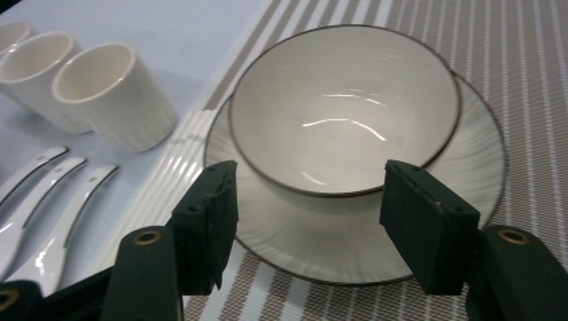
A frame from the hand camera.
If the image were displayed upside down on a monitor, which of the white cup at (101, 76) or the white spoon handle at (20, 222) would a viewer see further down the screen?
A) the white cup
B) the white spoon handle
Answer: A
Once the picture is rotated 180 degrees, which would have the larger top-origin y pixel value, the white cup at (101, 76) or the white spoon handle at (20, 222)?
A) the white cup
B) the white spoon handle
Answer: A
